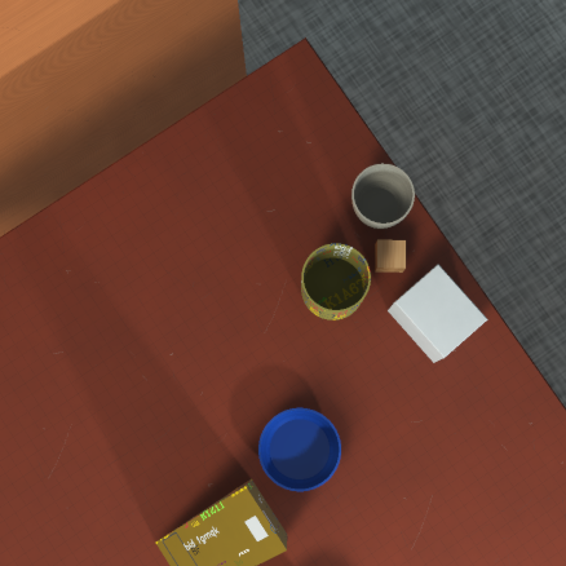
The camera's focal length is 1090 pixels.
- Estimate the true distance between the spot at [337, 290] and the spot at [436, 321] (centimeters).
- 11.8 cm.
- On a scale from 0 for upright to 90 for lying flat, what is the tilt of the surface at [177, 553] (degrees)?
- 38°.
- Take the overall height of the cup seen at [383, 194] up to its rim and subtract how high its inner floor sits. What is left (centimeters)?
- 5.8 cm.
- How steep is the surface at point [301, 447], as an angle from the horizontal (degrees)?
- 0°.
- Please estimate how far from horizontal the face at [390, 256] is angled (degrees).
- 0°.
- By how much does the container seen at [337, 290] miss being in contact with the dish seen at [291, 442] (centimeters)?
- 9.2 cm.
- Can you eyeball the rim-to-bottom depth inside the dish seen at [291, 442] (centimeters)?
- 1.6 cm.
